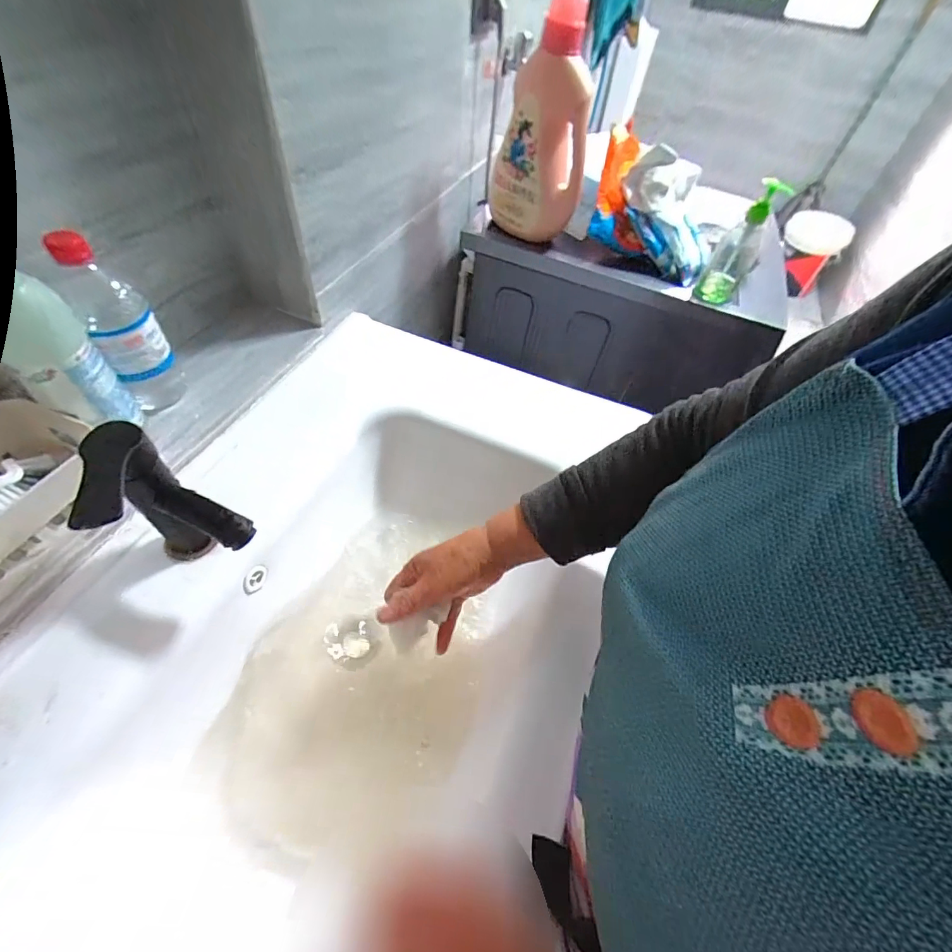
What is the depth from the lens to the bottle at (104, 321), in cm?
43.0
